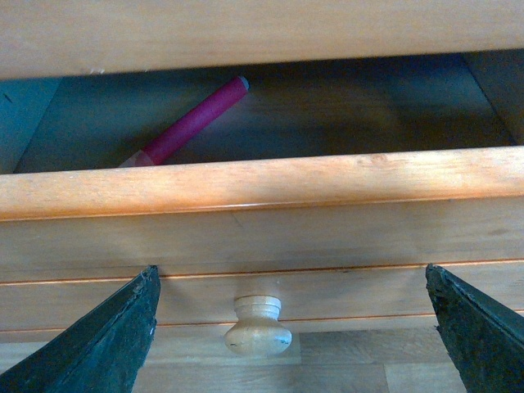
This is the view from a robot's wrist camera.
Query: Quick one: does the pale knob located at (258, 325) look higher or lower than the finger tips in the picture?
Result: In the picture, the pale knob located at (258, 325) appears lower than the finger tips.
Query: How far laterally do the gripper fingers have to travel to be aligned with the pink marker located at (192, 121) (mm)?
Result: About 55 mm to the left.
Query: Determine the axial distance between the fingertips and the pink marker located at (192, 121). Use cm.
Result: Still 13.9 cm.
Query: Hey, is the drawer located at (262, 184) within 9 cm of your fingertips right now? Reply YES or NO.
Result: YES
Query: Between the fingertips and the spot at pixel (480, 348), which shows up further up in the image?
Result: In the image, the fingertips appear further up.
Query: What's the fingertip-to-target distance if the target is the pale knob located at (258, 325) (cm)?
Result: Estimated at 2.0 cm.
